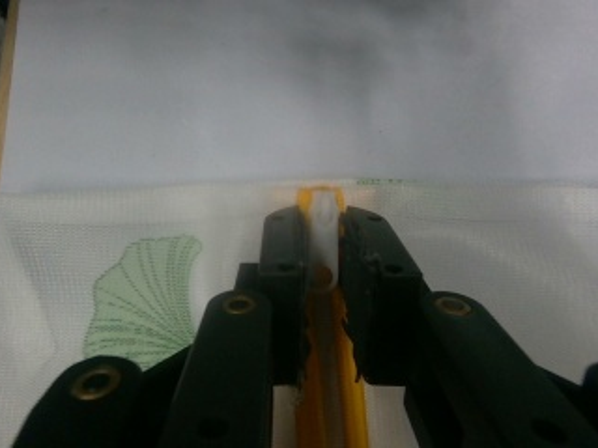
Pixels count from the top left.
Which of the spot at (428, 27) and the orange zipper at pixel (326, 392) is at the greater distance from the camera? The spot at (428, 27) lies farther out.
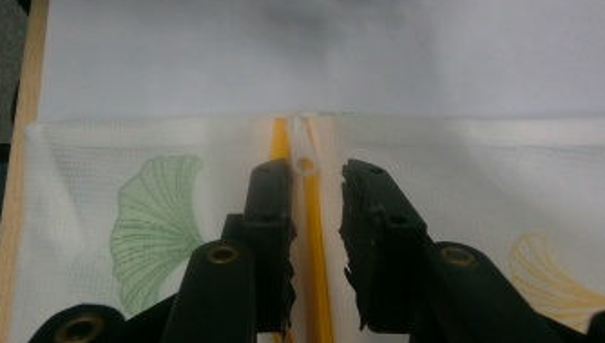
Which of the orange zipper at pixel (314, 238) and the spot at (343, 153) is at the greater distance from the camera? The spot at (343, 153) lies farther out.
